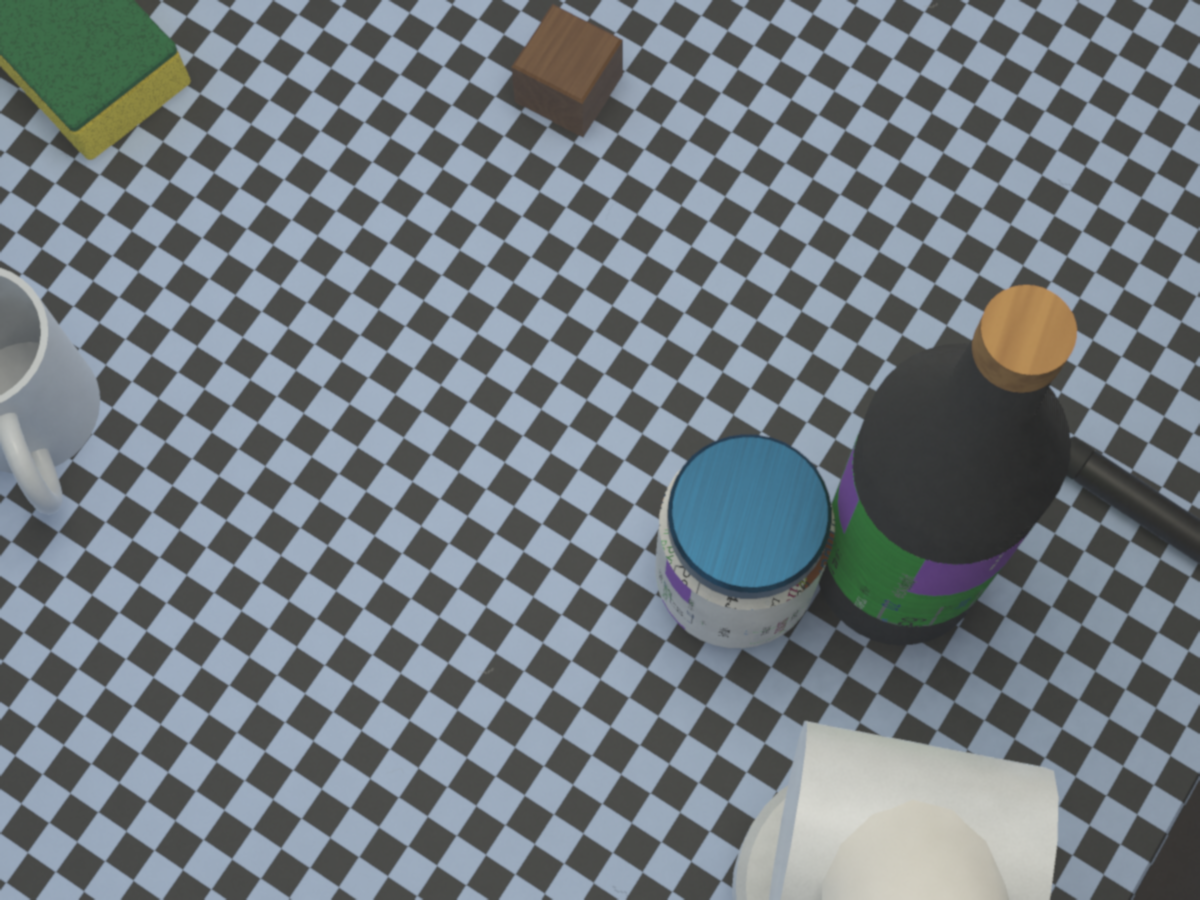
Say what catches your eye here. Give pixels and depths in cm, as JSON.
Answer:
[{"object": "jar", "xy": [743, 540], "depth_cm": 81.8}, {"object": "mug", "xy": [43, 397], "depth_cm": 87.3}]

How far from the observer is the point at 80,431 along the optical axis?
92.8 cm

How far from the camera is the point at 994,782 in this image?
0.697 meters

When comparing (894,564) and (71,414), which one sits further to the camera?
(71,414)

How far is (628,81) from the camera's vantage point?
3.261ft

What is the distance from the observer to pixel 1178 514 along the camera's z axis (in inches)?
35.81

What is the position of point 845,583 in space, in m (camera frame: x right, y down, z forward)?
(0.105, 0.057, 0.863)

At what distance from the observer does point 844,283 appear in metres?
0.962

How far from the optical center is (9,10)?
3.165 feet

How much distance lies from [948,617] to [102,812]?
37.9 centimetres

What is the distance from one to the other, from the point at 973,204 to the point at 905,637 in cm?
22.1

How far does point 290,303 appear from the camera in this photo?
960 millimetres

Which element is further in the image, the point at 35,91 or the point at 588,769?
the point at 35,91

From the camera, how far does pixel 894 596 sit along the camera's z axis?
830 millimetres

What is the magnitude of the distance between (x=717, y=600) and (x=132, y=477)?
0.947ft

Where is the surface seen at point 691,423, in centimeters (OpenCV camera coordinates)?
(4.3, -1.2, 94.1)

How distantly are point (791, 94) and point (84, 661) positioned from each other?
0.430 m
